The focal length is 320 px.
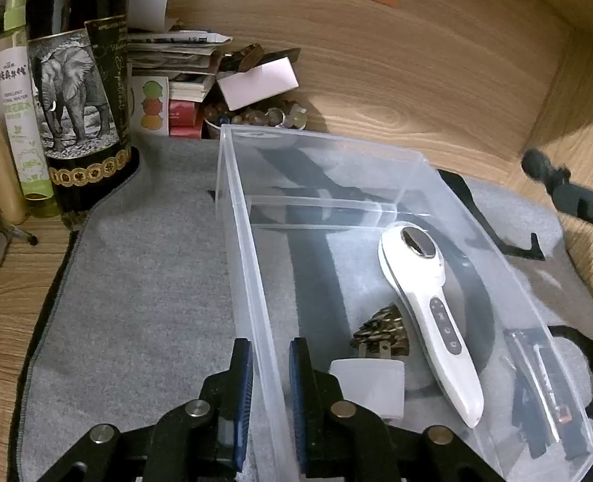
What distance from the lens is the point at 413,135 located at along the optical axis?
1.379 feet

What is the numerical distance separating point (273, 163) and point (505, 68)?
1.366ft

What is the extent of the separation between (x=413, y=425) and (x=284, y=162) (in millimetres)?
193

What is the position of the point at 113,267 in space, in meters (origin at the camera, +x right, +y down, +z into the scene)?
(-0.121, 0.015, 0.184)

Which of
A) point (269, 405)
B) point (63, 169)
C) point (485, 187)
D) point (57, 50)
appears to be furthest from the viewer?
point (485, 187)

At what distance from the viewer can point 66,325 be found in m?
0.147

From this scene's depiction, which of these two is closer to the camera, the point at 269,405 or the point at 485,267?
the point at 269,405

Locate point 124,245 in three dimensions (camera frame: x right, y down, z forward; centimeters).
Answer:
(-12.0, 0.1, 19.7)

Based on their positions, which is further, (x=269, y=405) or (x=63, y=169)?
(x=63, y=169)

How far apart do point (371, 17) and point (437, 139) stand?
209 millimetres

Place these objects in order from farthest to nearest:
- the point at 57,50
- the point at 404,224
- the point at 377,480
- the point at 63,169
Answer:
the point at 404,224, the point at 63,169, the point at 57,50, the point at 377,480

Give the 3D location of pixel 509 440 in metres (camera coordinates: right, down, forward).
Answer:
(0.149, 0.129, 0.144)

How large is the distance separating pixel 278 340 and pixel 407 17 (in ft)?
1.275

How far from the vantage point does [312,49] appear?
0.323 m

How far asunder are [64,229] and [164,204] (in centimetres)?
9.4

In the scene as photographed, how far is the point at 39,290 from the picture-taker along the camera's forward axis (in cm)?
16.8

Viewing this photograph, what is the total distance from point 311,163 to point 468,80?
1.071 ft

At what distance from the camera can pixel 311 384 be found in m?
0.087

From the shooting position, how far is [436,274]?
202 millimetres

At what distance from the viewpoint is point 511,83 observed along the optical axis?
0.361m

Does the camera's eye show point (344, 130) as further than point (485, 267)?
Yes

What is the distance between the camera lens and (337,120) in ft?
1.286

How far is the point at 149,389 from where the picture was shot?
0.136 meters
